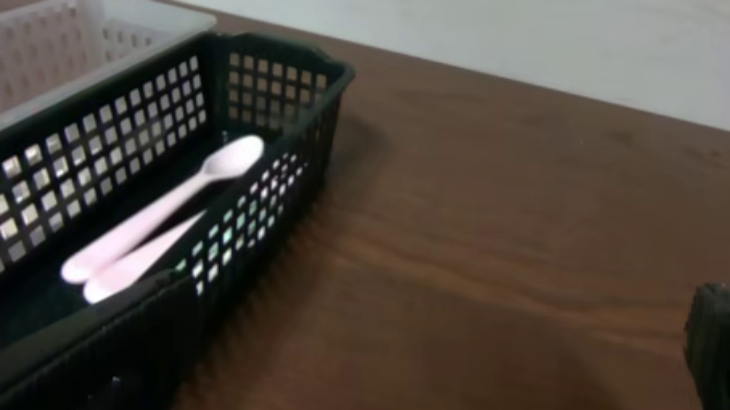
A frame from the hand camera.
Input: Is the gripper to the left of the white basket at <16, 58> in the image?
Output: nope
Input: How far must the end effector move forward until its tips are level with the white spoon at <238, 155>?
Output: roughly 26 centimeters
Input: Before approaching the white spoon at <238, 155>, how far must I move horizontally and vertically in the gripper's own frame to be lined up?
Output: 15 centimeters to the left, 10 centimeters down
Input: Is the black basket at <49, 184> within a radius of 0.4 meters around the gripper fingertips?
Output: yep
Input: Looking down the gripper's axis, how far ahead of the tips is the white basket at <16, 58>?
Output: roughly 27 centimeters
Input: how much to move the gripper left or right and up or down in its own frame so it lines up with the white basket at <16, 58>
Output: 30 centimeters to the left, 3 centimeters down
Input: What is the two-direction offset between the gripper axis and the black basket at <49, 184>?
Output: 21 centimeters to the left, 7 centimeters down
